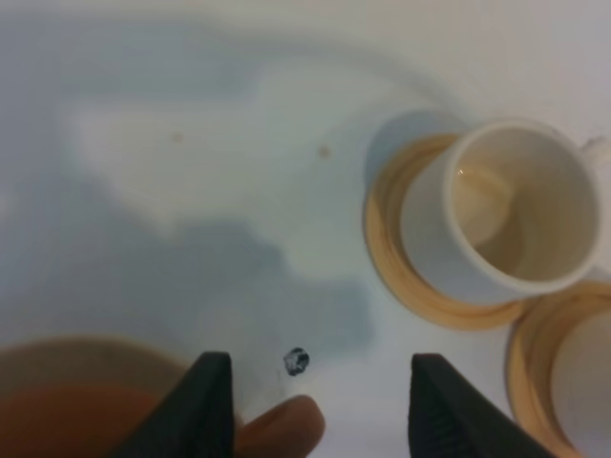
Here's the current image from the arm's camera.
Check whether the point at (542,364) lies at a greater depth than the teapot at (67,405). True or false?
True.
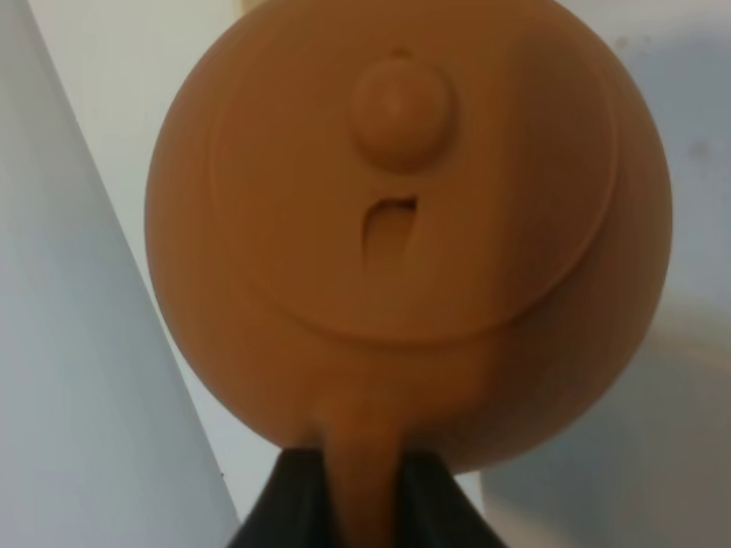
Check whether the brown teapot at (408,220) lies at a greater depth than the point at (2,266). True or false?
False.
